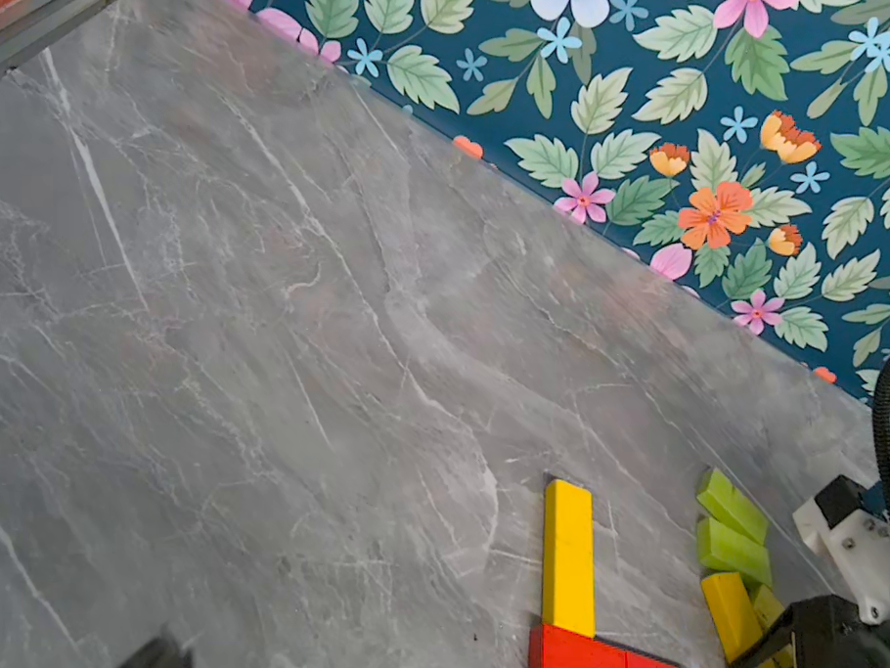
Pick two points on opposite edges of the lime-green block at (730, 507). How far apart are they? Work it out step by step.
True size ≈ 6.4 cm
Edges: (705, 482), (764, 541)
Size in pixels = sqrt((764 - 705)^2 + (541 - 482)^2) = 83 px
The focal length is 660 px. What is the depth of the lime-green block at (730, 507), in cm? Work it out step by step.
Depth = focal length * true size / size in pixels = 660 * 6.4 / 83 = 50.9 cm
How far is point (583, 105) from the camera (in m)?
0.600
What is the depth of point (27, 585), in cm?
27.3
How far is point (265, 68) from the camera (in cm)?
54.3
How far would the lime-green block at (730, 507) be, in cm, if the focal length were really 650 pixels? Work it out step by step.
Depth = focal length * true size / size in pixels = 650 * 6.4 / 83 = 50.1 cm
